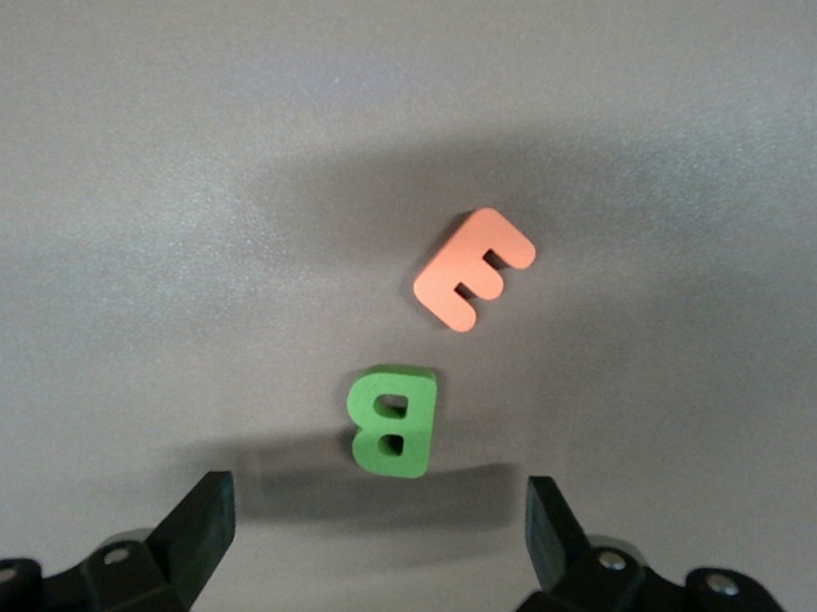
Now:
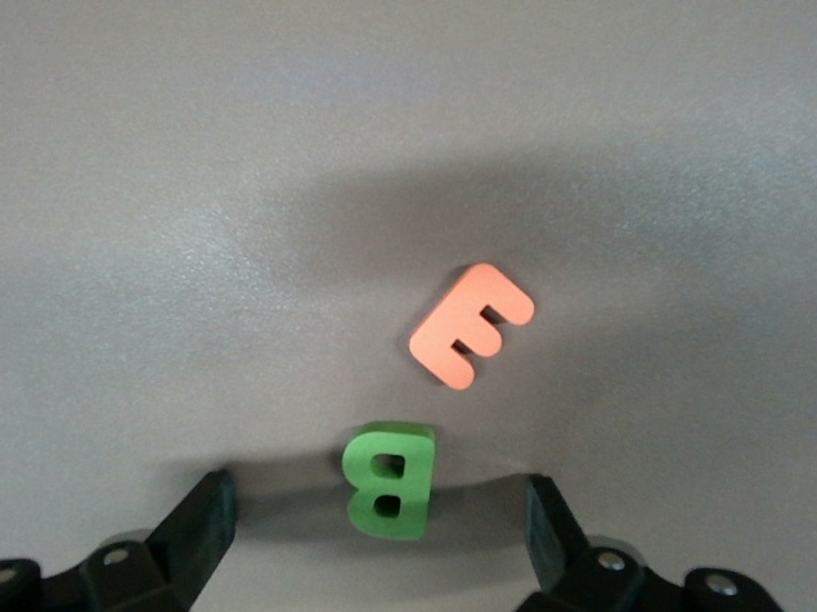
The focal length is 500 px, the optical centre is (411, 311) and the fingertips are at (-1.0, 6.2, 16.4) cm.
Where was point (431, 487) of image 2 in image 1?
[432, 429]
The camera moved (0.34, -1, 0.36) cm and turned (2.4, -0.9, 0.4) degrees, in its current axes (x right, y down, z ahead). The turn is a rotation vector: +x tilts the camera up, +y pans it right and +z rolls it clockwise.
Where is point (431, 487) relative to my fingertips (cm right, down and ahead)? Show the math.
Match in image 1: (432, 429)
Lens distortion: small
Corrected for the turn = (432, 429) rotated by (-2.4, 0.9, -0.4) degrees = (441, 451)
Parallax in y = 451 − 487 = -36 px
Pixels from centre = 451 − 311 = 140 px
Depth = (focal length × move down − pixels from centre × move ahead) ÷ parallax = (500 × (-1) − 140 × 0.36) ÷ (-36) = (-500 − 50.4) ÷ (-36) = -550.4 ÷ (-36) = 15.3 cm
Right of the camera = (x − centre x) × depth ÷ focal length = (431 − 411) × 15.3 ÷ 500 = 0.6 cm
Down from the camera = (y − centre y) × depth ÷ focal length = (487 − 311) × 15.3 ÷ 500 = 5.4 cm
Offset = (right, down, depth) − fingertips = (0.6, 5.4, 15.3) − (-1.0, 6.2, 16.4) = (1.6, -0.8, -1.1) cm
Would closing now pinch that exact spot? yes
